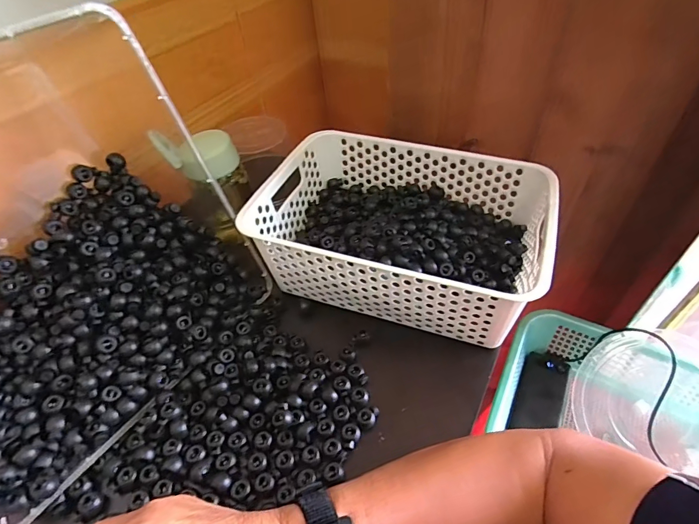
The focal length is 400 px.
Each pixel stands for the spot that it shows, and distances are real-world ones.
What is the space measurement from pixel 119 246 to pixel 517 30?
49.9cm

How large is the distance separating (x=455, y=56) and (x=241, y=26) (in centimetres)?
34.8

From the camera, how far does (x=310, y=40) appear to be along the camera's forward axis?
30.02 inches

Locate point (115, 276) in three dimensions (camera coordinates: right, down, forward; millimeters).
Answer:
(-226, 14, 415)

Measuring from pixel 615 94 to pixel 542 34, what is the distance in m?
0.127

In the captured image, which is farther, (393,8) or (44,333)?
(393,8)

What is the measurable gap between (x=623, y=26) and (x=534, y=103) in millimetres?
120

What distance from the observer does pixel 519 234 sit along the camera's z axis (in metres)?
0.475

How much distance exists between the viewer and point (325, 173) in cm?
55.1

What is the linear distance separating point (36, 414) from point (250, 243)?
233 mm

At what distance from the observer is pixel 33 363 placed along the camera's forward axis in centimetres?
39.6

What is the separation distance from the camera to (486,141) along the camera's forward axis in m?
0.556

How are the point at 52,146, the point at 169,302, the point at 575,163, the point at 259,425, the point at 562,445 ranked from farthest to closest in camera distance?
the point at 575,163, the point at 52,146, the point at 169,302, the point at 259,425, the point at 562,445

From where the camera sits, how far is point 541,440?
287 mm

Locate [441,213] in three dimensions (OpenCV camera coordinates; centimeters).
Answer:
(11.3, -5.9, 47.1)

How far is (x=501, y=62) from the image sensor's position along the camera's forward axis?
0.475 metres

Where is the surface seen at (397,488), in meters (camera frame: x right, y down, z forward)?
(0.035, 0.162, 0.281)

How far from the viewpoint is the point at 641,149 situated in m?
0.518

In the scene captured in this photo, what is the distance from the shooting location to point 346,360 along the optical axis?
1.369ft

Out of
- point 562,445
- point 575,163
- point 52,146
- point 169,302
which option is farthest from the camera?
point 575,163

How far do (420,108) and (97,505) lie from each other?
0.556 metres

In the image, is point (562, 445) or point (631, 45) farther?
point (631, 45)

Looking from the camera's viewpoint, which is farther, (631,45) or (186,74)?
(186,74)
